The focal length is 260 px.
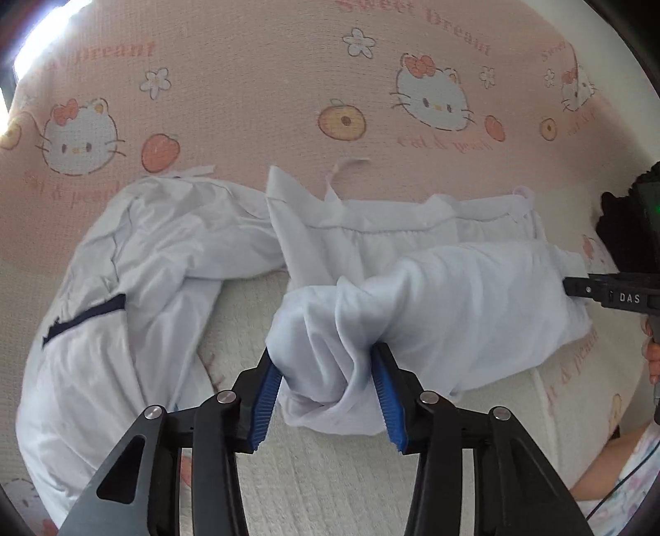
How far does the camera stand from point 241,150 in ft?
0.93

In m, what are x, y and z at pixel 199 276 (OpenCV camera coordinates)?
(-0.100, 0.006, 0.175)

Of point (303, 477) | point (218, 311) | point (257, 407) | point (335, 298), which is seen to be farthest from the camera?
point (218, 311)

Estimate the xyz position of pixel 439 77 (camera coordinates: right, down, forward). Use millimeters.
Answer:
(186, -327, 311)

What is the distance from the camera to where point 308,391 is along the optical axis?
10.6 centimetres

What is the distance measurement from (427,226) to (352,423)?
0.621 ft

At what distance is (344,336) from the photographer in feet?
0.32

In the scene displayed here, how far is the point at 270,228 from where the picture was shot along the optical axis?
0.21 m

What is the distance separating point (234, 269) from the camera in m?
0.19

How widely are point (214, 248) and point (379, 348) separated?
0.15m

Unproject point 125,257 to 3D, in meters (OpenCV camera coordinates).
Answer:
(-0.189, -0.012, 0.179)

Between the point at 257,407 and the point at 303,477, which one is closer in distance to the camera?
the point at 257,407

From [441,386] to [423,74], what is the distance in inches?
17.06

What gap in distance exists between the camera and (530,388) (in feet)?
0.53

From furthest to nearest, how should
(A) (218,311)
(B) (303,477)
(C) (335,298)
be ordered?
1. (A) (218,311)
2. (B) (303,477)
3. (C) (335,298)

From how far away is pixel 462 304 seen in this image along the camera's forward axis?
0.389ft

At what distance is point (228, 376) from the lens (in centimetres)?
17.1

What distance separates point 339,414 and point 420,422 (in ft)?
0.19

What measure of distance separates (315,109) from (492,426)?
0.35 m

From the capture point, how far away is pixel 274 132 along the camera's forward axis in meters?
0.28

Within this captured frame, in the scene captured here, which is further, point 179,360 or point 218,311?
point 218,311

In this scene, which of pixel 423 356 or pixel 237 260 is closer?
pixel 423 356
